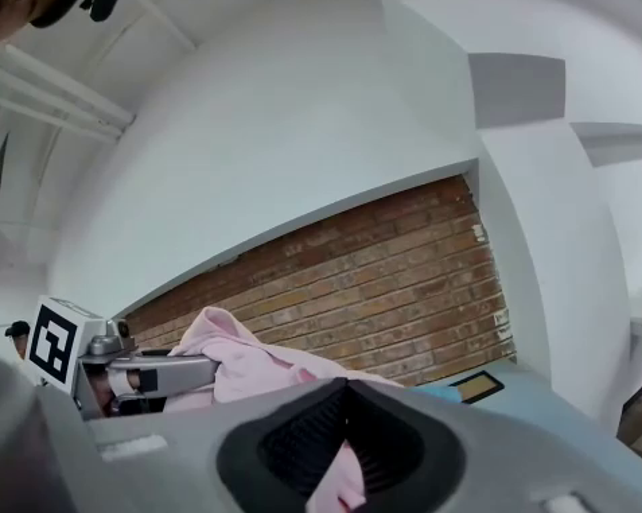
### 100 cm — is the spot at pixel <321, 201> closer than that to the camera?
yes

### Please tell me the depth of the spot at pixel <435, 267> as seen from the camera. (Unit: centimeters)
Roughly 61.7 cm from the viewpoint.

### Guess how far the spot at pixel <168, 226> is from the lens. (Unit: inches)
31.4 in or so.

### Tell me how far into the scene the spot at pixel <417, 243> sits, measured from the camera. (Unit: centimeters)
Looks like 64.2 cm.

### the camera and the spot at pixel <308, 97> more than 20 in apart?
yes

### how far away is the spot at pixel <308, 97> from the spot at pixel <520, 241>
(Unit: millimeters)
About 835 mm, straight-line.

